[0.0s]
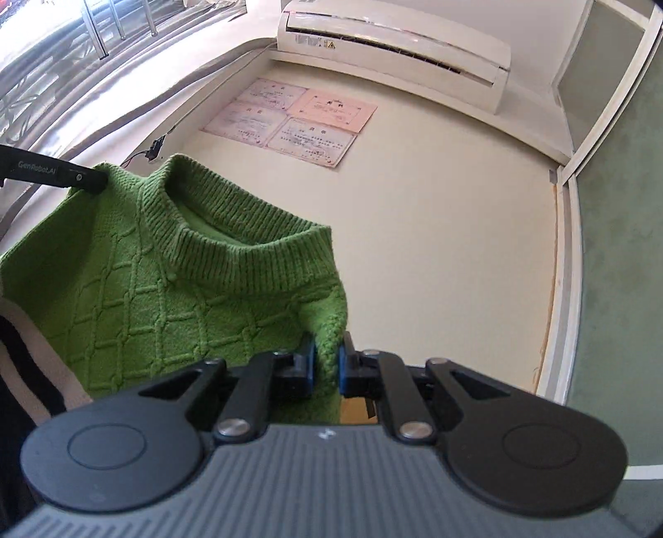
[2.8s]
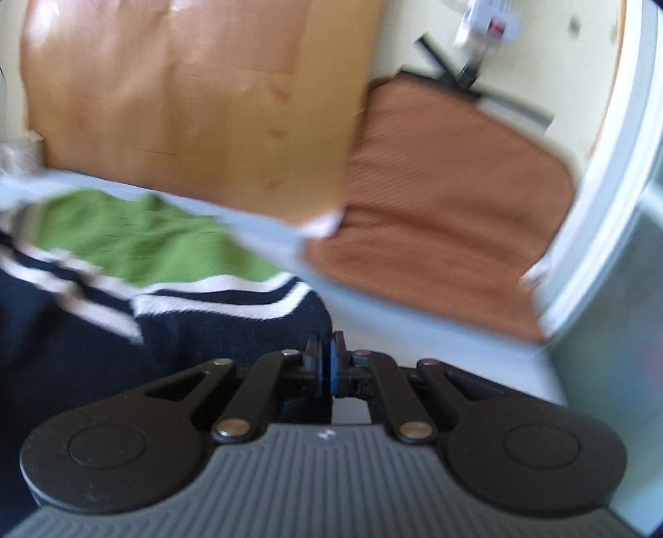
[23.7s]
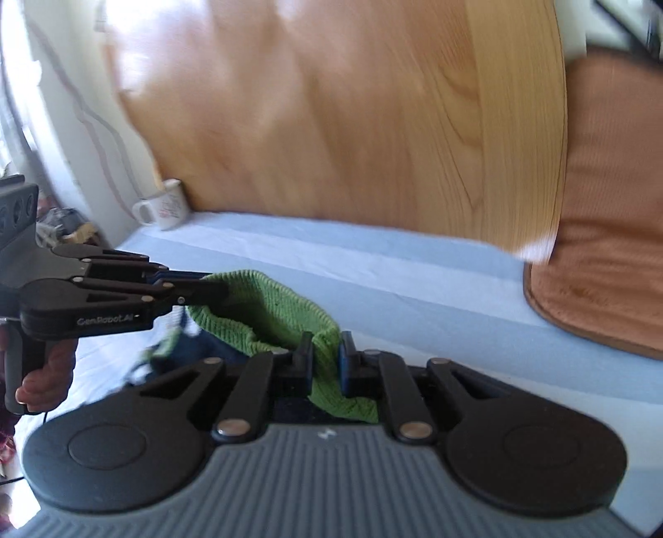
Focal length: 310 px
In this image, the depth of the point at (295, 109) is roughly 36.4 cm.
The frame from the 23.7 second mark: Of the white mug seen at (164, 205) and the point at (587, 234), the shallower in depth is the point at (587, 234).
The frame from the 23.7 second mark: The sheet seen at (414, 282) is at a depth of 28.2 cm.
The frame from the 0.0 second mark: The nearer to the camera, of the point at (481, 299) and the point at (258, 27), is the point at (481, 299).
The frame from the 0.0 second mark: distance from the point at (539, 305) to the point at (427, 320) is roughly 33.8 cm
